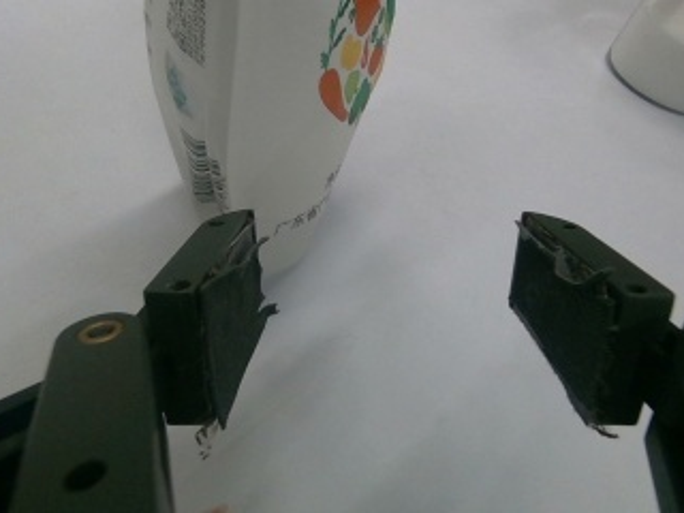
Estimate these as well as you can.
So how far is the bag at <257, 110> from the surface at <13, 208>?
about 10.1 centimetres

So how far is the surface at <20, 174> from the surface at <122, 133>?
about 3.7 centimetres

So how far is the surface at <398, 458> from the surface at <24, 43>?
about 22.1 centimetres

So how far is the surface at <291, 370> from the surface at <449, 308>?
about 5.8 centimetres

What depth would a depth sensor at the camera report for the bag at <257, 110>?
about 10.2 centimetres

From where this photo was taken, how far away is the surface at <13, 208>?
about 15.1 centimetres

